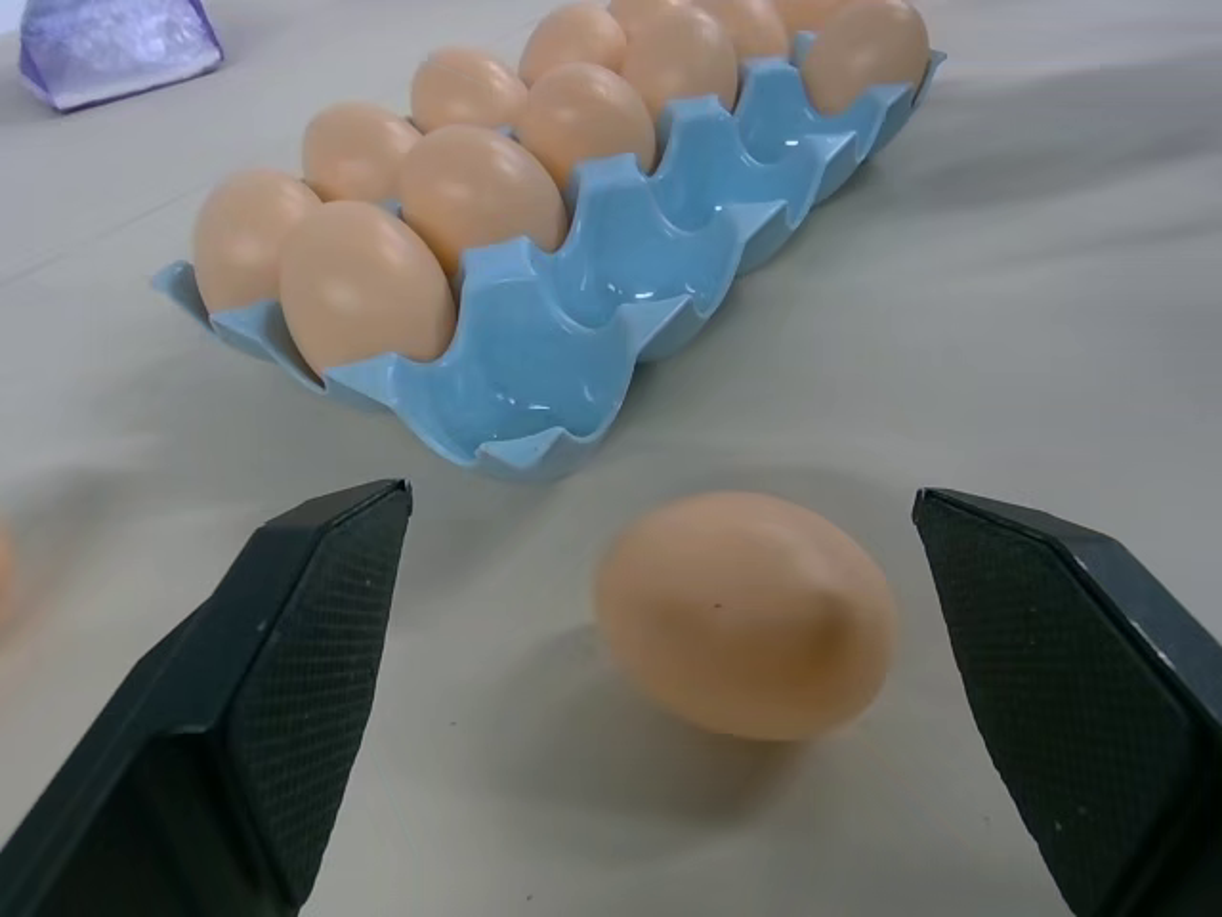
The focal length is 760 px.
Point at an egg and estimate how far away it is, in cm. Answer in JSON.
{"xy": [745, 612], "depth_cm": 11.3}
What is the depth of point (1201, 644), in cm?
6.3
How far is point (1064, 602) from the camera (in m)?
0.071
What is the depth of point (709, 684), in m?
0.116
